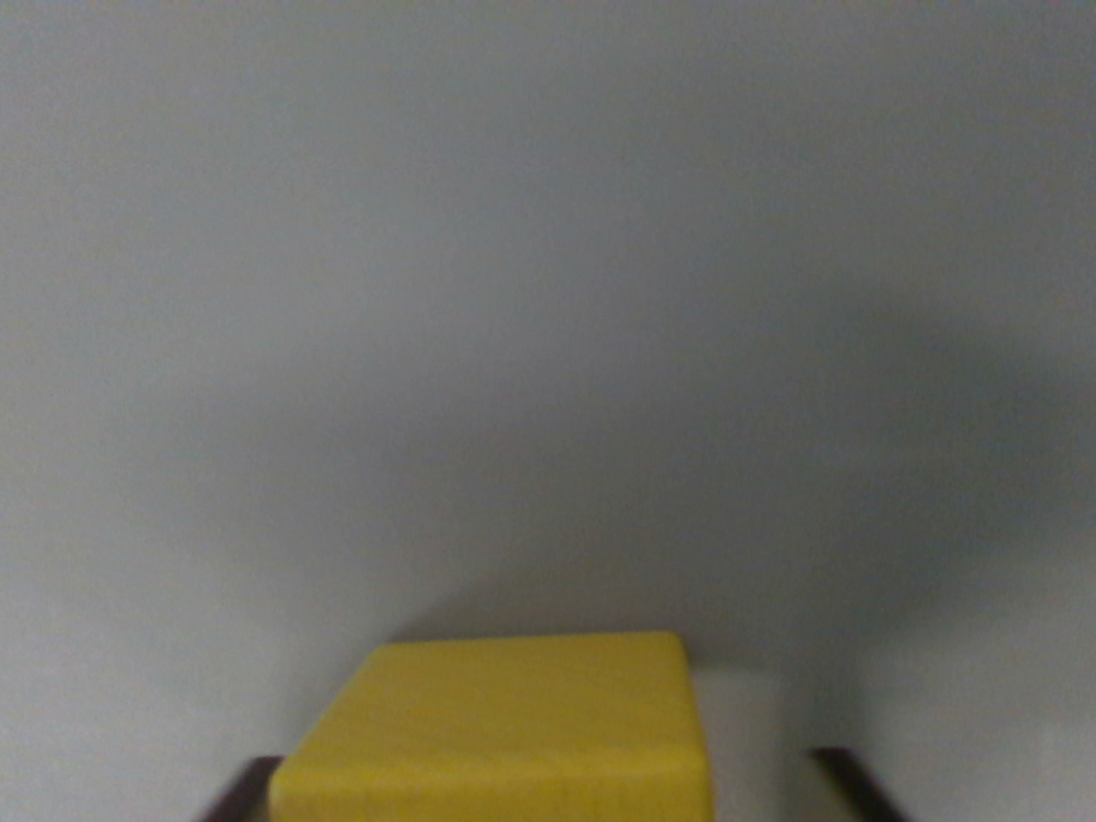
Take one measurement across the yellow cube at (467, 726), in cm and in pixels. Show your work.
Real size ≈ 4.1 cm
Edge pixels: (314, 726), (699, 726)
Apparent size = 699 − 314 = 385 px
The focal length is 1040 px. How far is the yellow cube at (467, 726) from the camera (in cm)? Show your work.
Depth = focal length × real size / apparent size = 1040 × 4.1 / 385 = 11.1 cm
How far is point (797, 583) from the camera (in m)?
0.142
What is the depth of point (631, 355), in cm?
13.9
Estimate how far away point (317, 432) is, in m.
0.142
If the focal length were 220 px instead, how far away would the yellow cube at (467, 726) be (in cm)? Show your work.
Depth = focal length × real size / apparent size = 220 × 4.1 / 385 = 2.3 cm
